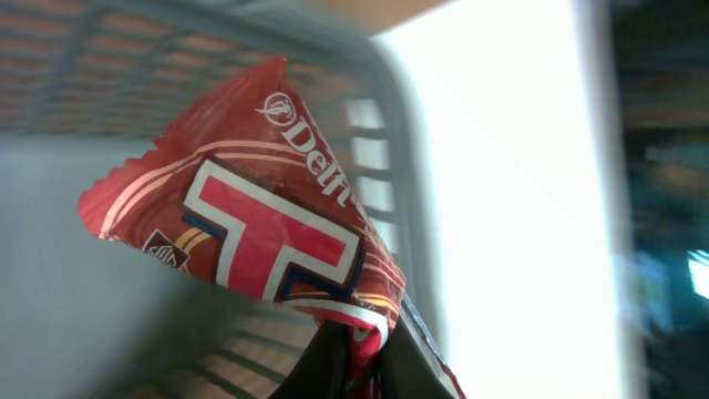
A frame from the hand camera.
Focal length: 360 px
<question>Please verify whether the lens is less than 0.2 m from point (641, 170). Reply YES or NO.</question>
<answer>NO</answer>
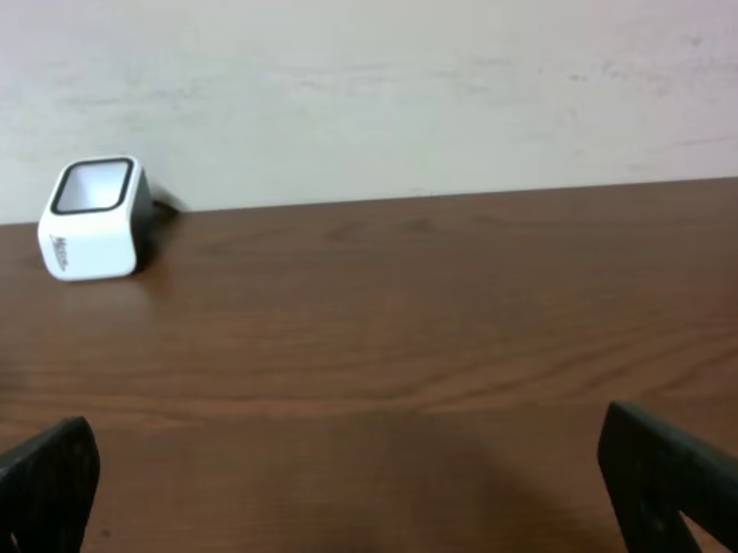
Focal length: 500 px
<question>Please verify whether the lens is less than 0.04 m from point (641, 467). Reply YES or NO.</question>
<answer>NO</answer>
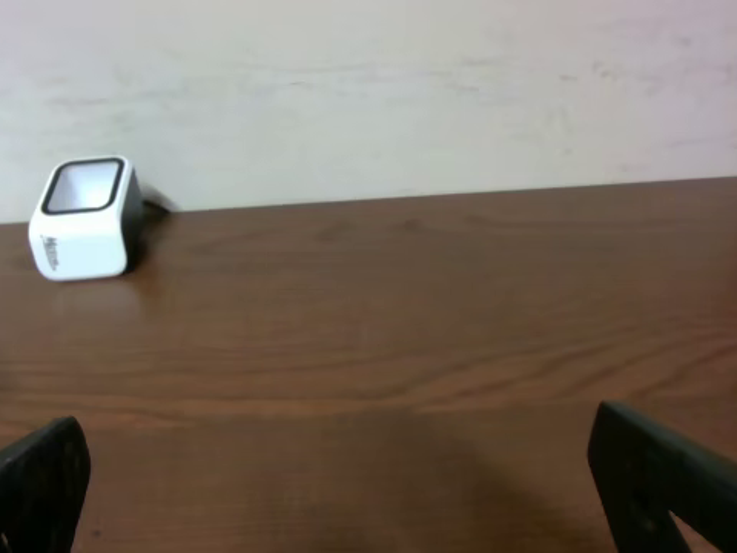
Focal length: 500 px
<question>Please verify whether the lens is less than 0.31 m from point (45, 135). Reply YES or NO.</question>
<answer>NO</answer>
